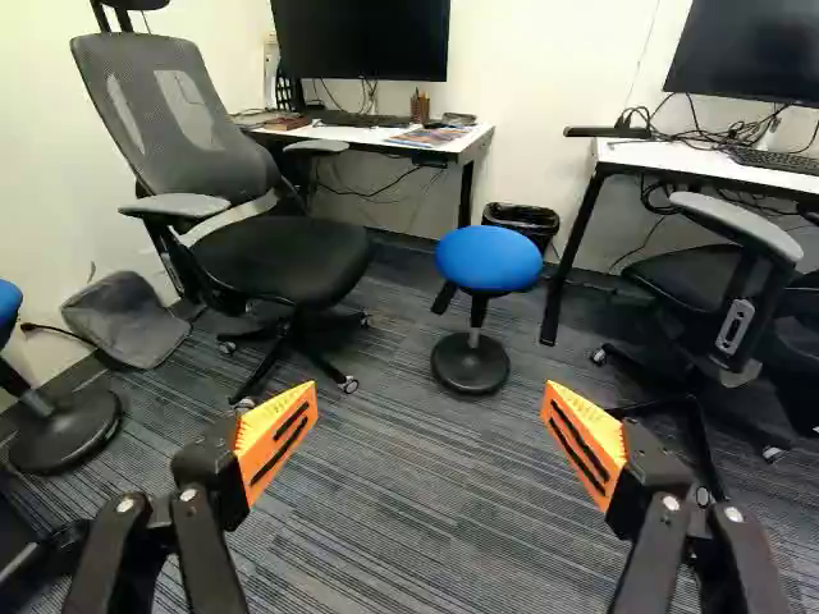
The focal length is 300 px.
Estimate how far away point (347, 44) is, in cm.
125.8
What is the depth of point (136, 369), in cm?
125.7
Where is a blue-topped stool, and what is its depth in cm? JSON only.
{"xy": [86, 427], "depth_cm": 96.3}
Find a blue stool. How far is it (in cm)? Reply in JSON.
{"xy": [484, 261], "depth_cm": 84.3}
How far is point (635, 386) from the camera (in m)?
1.209
